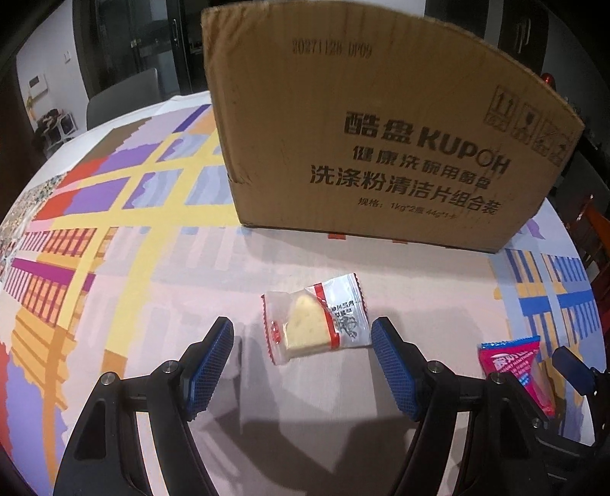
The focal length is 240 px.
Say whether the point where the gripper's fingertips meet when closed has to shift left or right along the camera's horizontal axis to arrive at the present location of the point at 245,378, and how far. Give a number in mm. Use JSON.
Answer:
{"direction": "left", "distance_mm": 31}

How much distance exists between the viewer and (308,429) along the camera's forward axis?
3.95 inches

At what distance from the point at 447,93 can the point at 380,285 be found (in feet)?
0.401

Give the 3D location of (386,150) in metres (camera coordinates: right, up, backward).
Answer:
(0.043, 0.056, -0.106)

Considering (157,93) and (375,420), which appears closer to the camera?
(375,420)

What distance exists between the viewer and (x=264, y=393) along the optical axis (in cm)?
11.1

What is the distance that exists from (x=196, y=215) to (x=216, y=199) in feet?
0.080

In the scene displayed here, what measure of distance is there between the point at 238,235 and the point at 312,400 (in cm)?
12.4

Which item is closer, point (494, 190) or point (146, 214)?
point (494, 190)

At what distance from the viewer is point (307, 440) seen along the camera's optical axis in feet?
0.317

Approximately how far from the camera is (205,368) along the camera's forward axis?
3.06 inches

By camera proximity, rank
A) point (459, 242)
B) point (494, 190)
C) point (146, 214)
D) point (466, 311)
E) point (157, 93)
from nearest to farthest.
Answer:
point (494, 190) < point (466, 311) < point (459, 242) < point (146, 214) < point (157, 93)

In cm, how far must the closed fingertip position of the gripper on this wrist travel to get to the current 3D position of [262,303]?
2.8

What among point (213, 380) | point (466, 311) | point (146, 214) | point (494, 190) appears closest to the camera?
point (213, 380)

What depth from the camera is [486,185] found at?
0.107 meters

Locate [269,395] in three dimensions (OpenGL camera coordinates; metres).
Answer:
(-0.017, -0.074, -0.111)

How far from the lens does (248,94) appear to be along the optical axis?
87 millimetres

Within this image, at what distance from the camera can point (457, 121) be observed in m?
0.081

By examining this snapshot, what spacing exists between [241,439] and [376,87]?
0.184 m

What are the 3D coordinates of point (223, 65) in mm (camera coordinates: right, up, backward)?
(-35, 87, -73)

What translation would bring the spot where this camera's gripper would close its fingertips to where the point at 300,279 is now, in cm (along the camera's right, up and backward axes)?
(-0.1, 2.2, -2.1)

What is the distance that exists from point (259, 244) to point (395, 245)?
101mm

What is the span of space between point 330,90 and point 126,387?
148mm

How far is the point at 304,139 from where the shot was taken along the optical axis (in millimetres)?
107

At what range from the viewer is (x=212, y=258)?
0.525 ft

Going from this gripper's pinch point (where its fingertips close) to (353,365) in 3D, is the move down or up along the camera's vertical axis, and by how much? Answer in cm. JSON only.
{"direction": "down", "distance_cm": 2.5}

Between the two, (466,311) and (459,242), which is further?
(459,242)
